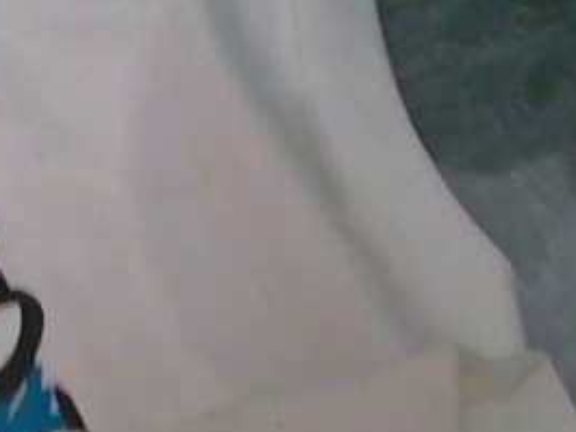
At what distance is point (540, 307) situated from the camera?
24.2 centimetres

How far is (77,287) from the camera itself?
254 millimetres

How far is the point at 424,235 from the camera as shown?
245 millimetres

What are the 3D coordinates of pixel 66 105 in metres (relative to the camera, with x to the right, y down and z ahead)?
(-0.070, -0.035, 0.264)

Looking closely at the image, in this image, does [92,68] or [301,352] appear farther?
[92,68]

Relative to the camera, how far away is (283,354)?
9.53 inches

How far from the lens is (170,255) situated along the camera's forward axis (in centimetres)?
25.3

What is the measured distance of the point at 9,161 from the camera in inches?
10.35

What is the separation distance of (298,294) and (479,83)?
0.080 metres

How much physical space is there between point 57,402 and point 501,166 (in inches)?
5.79

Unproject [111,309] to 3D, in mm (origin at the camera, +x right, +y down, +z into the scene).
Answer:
(-53, 28, 252)

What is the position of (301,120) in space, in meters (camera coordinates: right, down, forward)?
(0.003, -0.028, 0.256)

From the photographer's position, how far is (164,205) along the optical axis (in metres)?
0.256

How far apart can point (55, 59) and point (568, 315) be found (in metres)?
0.171

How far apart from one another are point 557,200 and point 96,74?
142mm

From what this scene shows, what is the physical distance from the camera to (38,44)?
0.269 metres

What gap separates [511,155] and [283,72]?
70 millimetres

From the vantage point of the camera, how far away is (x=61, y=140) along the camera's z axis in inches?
10.34

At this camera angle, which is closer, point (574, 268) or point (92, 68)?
point (574, 268)

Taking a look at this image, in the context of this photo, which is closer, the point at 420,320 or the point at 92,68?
the point at 420,320

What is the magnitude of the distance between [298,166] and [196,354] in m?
0.063
